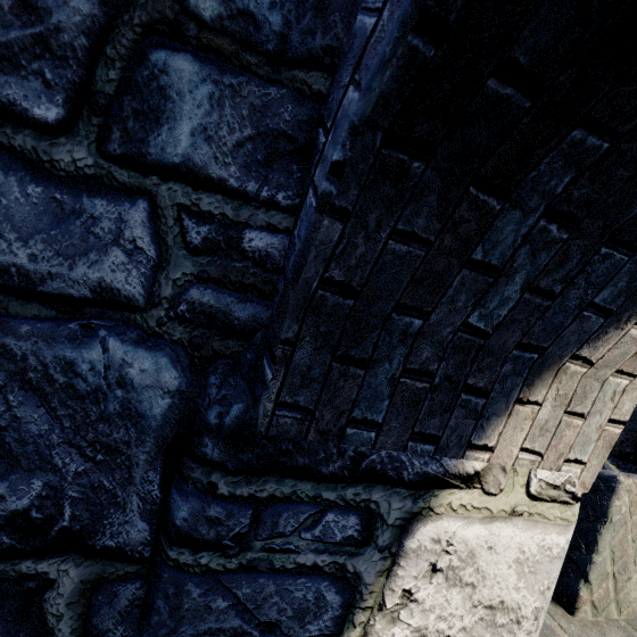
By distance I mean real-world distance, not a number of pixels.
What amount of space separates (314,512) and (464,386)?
553 mm

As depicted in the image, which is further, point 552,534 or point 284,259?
point 552,534

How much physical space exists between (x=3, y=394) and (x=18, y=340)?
0.13 m

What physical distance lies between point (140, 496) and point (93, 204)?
0.74m

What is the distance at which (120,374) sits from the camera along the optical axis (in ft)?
2.89

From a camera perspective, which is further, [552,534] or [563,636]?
[563,636]

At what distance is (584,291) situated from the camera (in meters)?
0.98

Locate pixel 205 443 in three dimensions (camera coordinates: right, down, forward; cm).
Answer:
(-29, 32, 93)

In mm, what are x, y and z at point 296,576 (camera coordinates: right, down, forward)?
(-65, 720, 1050)

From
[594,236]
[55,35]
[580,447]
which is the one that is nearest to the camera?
[55,35]

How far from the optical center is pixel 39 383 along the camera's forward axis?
2.71ft

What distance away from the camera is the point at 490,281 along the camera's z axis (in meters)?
0.91

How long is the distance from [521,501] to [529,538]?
16 centimetres

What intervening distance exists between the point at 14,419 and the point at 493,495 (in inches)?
53.9

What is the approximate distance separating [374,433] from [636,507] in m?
2.53

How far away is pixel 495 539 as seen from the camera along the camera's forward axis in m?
1.26

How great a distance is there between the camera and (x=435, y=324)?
97 centimetres

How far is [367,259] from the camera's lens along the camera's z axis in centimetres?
82

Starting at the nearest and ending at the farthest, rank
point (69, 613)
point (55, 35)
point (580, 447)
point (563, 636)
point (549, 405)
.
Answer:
point (55, 35) < point (69, 613) < point (549, 405) < point (580, 447) < point (563, 636)

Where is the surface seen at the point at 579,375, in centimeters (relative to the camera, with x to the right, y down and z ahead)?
(82, 18, 119)

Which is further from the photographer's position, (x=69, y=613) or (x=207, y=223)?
(x=69, y=613)

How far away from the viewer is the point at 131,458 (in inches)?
36.5

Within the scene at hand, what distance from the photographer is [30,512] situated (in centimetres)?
87
